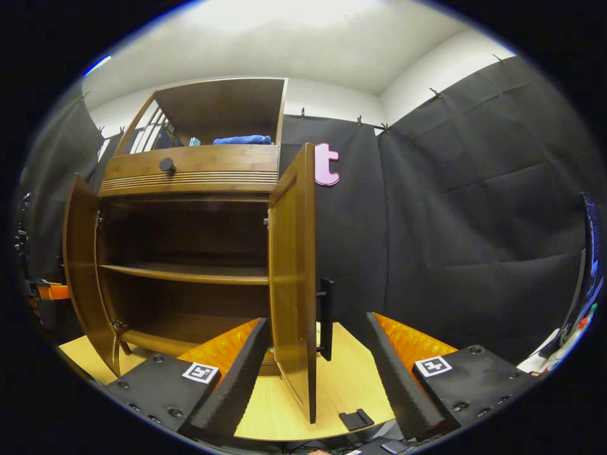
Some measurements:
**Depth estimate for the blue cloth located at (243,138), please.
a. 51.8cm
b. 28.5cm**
a.

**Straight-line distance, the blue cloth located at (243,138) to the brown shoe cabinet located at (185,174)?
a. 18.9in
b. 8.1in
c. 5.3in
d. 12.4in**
b.

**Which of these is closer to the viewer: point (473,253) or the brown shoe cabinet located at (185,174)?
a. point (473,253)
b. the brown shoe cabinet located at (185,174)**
b.

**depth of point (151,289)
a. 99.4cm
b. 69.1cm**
b.

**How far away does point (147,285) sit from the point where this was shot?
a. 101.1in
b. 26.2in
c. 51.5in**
b.

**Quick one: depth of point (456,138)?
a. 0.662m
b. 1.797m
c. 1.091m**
a.

